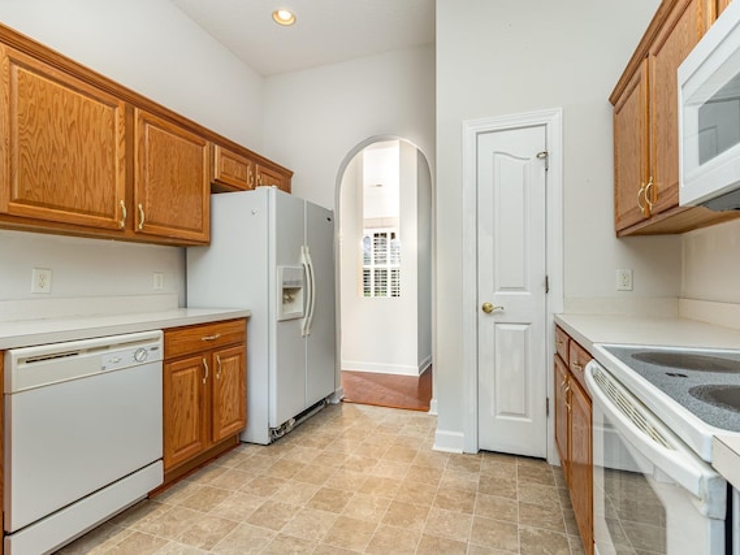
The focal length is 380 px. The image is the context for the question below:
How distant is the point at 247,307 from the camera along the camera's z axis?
2674 millimetres

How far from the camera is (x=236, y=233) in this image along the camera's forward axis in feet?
8.83

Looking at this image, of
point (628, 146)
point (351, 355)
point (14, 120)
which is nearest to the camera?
point (14, 120)

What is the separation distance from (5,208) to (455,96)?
95.5 inches

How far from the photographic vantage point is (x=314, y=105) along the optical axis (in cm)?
362

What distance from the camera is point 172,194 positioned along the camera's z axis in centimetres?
238

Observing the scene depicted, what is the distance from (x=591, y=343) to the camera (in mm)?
1303

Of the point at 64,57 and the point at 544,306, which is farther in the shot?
the point at 544,306

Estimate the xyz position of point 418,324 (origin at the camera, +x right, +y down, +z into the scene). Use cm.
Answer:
(58, 57, 461)

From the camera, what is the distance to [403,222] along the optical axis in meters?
4.78

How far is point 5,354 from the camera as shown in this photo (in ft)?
4.56

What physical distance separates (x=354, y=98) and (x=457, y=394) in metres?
2.69

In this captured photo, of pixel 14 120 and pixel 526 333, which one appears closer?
pixel 14 120

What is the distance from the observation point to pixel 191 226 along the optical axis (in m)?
2.54

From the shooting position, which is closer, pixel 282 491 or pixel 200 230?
pixel 282 491

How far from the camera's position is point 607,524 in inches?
41.5

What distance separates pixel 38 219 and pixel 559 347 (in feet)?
8.53

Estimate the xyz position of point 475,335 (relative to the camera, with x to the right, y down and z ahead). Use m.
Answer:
(0.68, 0.38, 2.46)

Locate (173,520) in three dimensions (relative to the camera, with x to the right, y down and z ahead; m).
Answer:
(-0.92, 1.14, 1.80)

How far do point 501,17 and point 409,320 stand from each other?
317cm

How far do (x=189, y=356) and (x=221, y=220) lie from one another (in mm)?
1014

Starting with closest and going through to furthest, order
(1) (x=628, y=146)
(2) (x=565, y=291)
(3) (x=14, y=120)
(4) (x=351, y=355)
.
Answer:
(3) (x=14, y=120), (1) (x=628, y=146), (2) (x=565, y=291), (4) (x=351, y=355)

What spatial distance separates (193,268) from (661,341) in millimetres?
2762
